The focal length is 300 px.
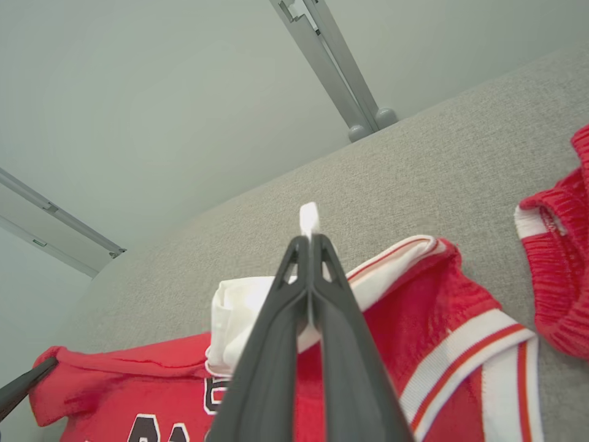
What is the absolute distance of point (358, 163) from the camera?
0.287 m

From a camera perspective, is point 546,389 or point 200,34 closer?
point 546,389

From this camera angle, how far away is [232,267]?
11.88 inches

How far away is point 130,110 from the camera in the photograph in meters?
0.690

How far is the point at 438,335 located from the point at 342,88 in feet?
1.734

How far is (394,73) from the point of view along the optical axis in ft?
1.760

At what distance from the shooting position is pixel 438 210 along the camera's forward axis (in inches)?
7.67

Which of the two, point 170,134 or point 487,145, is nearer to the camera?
point 487,145

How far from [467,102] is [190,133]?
0.614m

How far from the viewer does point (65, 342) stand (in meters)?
0.489

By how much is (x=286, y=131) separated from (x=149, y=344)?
500mm

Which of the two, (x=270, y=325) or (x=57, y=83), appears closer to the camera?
(x=270, y=325)

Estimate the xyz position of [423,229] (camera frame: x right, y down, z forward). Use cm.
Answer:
(8.2, 0.6, 19.2)

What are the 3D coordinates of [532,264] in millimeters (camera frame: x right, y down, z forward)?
(115, 21, 143)

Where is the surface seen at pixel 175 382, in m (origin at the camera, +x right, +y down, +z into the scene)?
(-0.097, 0.132, 0.247)

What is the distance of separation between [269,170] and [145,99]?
314mm

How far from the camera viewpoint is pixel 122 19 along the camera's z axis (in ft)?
1.820

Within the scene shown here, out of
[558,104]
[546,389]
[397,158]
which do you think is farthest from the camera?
[397,158]

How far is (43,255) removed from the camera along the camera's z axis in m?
0.902

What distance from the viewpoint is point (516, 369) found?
12.5 centimetres

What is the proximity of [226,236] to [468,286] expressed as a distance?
26.3 cm

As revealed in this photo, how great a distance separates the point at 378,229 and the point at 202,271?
0.209m

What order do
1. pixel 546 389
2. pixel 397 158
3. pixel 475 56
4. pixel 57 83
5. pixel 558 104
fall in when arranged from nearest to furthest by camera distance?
pixel 546 389 → pixel 558 104 → pixel 397 158 → pixel 475 56 → pixel 57 83
